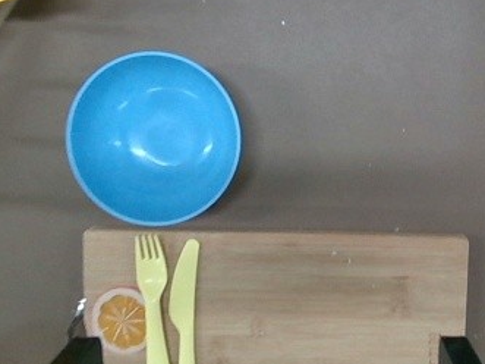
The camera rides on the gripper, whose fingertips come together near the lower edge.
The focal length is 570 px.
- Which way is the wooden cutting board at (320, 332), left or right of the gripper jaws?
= right
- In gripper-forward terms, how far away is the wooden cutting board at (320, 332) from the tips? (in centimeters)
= 31.3
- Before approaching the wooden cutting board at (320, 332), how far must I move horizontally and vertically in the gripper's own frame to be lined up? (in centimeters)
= right by 2.0 / down by 13.6
